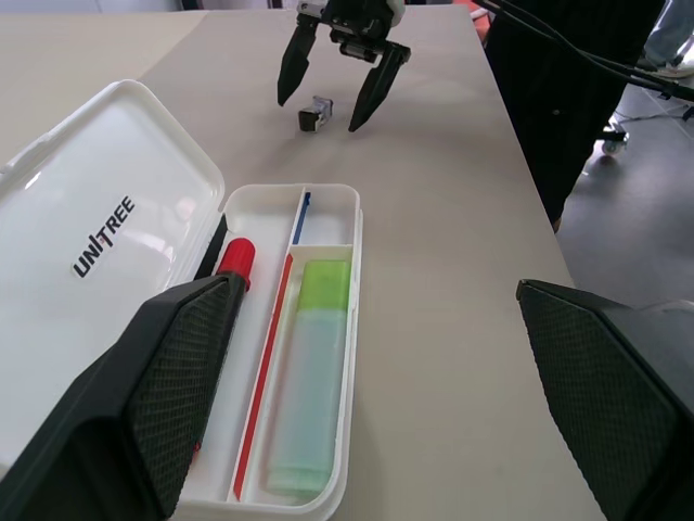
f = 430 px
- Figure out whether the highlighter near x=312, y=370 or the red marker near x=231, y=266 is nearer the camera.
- The highlighter
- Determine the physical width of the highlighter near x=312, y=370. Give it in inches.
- Around 1.0 inches
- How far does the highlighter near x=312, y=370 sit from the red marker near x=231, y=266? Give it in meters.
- Around 0.082 meters
